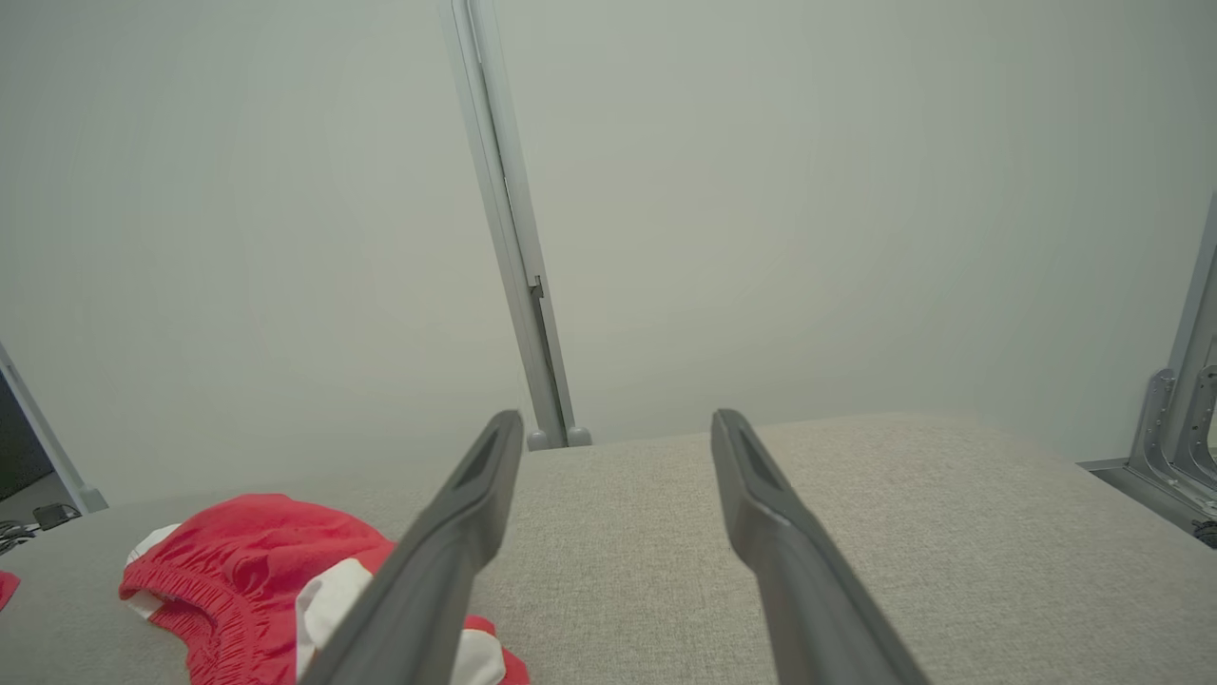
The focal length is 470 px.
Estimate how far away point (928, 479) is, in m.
0.347
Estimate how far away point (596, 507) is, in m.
0.362
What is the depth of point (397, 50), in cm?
61.7
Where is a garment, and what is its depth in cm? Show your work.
Position in the image: (247, 542)
Edges: (188, 654), (296, 501)
Size in pixels = sqrt((296 - 188)^2 + (654 - 501)^2) = 187 px
True size ≈ 11.5 cm
Depth = focal length * true size / size in pixels = 470 * 11.5 / 187 = 28.9 cm
